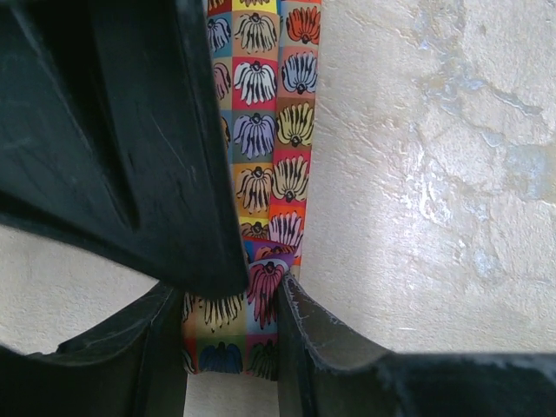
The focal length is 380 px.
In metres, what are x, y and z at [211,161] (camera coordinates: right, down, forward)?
(-0.013, -0.010, 0.075)

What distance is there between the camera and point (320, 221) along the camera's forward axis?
6.30 inches

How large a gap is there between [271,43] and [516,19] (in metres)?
0.117

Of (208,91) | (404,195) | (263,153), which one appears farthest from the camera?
(404,195)

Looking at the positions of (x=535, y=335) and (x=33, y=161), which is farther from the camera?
(x=535, y=335)

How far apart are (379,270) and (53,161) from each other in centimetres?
12.7

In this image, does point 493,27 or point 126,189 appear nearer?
point 126,189

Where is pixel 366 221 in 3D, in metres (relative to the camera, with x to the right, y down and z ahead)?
(0.037, 0.006, 0.160)

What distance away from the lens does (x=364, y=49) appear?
17.2 cm

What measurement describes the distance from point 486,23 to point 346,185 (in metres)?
0.099

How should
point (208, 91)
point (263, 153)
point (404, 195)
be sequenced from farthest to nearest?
point (404, 195)
point (263, 153)
point (208, 91)

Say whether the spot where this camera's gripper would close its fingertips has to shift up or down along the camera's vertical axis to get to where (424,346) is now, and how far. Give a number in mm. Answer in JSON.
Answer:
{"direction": "down", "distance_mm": 30}

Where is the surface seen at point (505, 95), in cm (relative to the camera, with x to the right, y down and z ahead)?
(9.9, -5.0, 17.0)

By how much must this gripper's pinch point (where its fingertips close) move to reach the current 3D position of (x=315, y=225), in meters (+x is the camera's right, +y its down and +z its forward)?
(0.033, -0.018, 0.012)

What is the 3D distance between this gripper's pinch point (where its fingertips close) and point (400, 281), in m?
0.068

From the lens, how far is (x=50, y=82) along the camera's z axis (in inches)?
2.44

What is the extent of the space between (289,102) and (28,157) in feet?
0.316

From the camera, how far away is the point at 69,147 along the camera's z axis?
0.069 m

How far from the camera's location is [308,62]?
14.7 centimetres

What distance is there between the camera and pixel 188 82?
0.214ft

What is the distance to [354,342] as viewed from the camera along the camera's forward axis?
0.248ft

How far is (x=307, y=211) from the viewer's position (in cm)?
16.0

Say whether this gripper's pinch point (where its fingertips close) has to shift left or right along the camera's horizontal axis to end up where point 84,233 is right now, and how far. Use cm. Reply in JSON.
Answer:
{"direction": "left", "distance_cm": 2.6}

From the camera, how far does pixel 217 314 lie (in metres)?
0.120

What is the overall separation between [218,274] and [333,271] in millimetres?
74

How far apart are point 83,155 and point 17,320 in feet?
0.404

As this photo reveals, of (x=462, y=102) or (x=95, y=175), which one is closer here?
(x=95, y=175)
